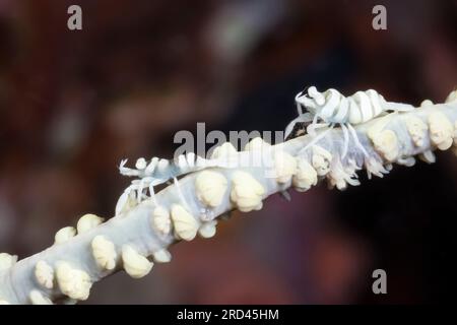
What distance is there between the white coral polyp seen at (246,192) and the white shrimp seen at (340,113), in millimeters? Around 15 mm.
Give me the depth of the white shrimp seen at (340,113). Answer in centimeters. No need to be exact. Around 9 cm.
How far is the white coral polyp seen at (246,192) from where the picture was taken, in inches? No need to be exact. Approximately 3 in.
